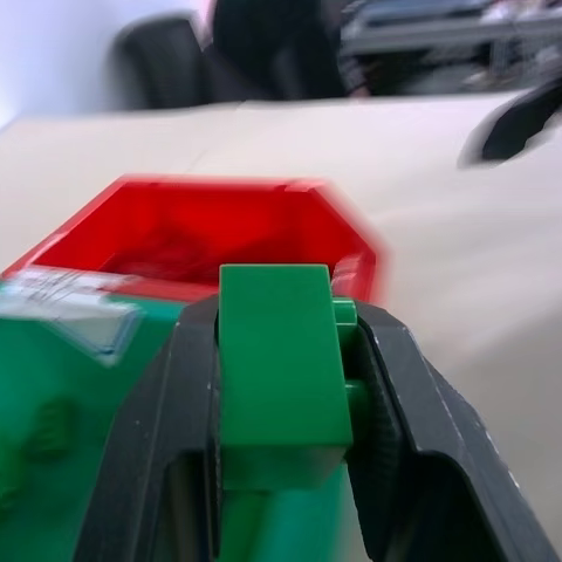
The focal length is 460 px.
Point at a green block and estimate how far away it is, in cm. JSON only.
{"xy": [286, 433], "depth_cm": 6.7}
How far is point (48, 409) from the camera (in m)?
0.220
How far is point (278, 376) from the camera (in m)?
0.071
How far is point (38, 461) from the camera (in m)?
0.215
